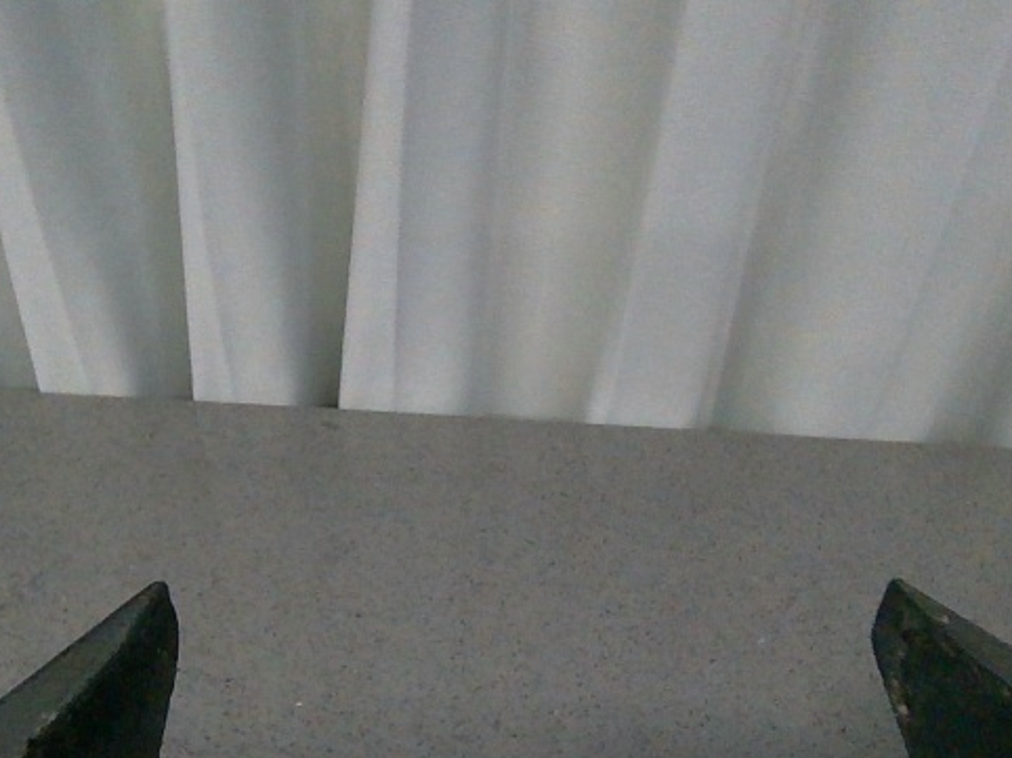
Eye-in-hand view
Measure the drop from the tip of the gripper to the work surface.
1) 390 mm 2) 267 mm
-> 2
